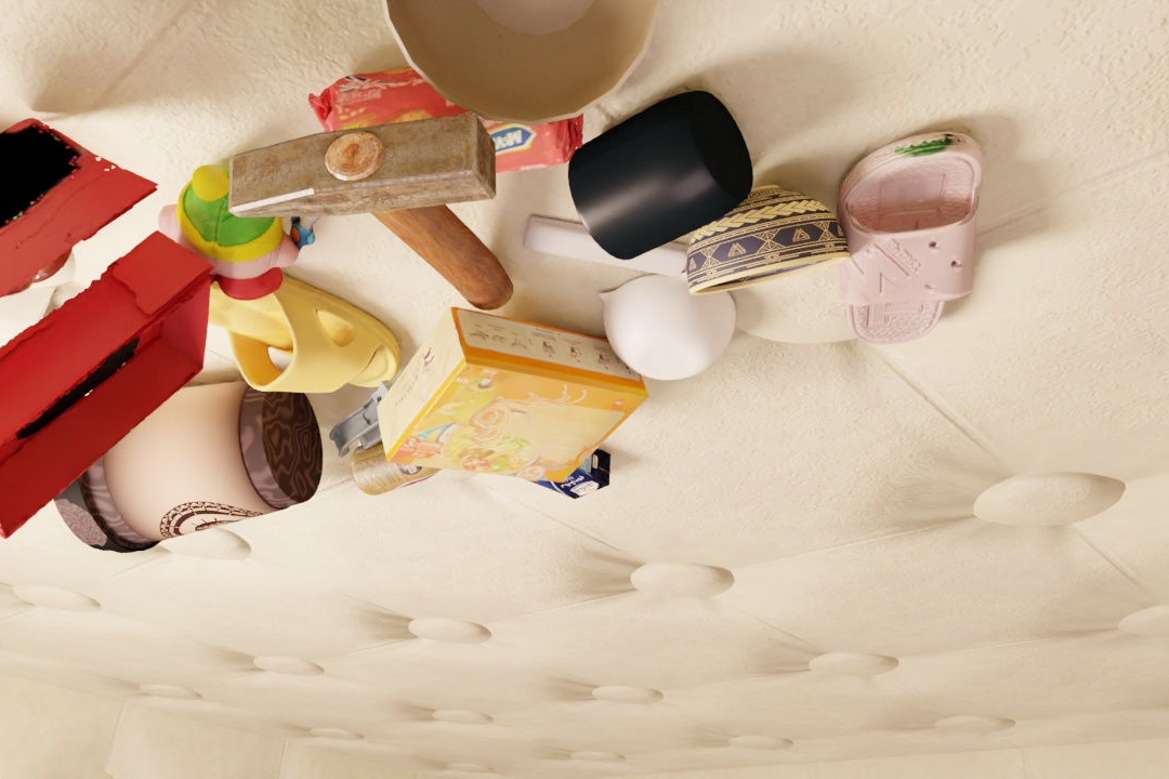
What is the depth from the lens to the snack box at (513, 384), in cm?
88.9
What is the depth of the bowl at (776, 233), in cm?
70.9
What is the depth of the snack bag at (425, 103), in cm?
63.9
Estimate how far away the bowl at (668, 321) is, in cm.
85.0
